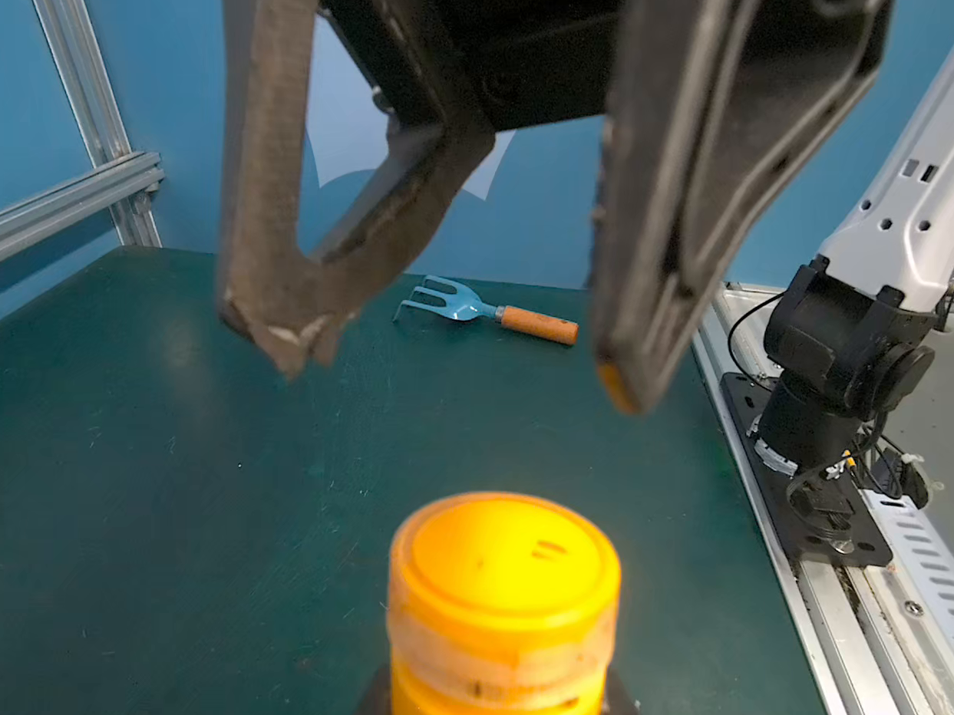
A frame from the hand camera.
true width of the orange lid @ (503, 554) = 0.030m
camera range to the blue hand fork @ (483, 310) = 0.545m
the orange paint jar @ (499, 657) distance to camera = 0.062m
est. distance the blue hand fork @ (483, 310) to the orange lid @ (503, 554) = 0.482m
